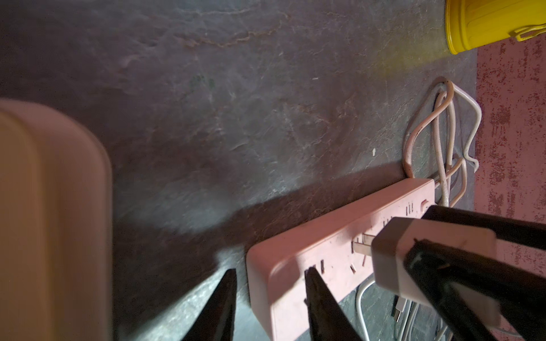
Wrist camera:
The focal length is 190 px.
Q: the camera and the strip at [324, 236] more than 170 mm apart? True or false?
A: false
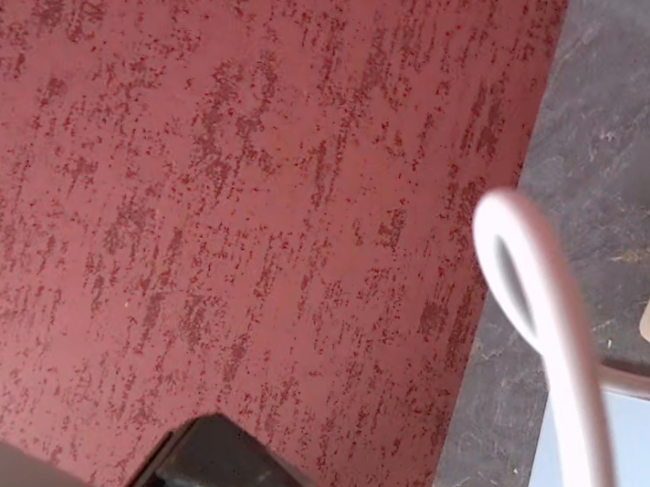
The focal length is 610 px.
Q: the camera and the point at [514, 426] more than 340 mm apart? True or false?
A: true
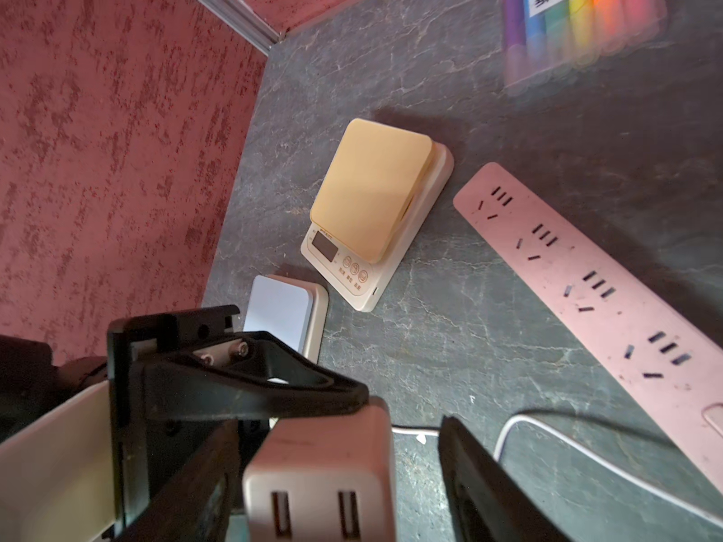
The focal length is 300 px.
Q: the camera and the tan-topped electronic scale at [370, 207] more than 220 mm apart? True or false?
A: true
